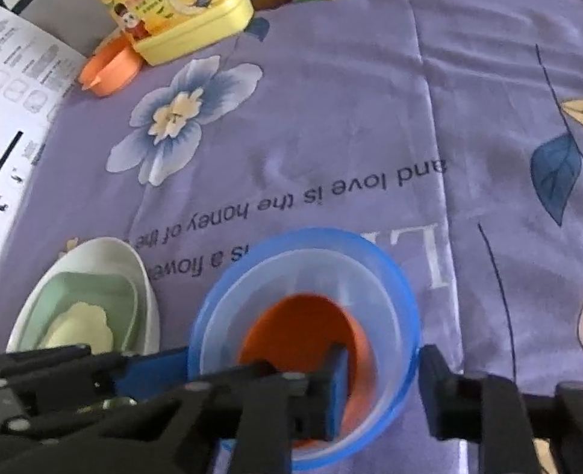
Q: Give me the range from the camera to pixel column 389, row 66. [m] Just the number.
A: 0.314
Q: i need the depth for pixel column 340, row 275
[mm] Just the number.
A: 163
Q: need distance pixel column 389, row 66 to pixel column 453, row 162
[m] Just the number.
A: 0.114
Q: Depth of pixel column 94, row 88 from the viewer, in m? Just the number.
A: 0.517
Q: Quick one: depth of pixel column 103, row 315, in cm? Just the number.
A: 29.2
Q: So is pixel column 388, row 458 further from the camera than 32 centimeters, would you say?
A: Nope.
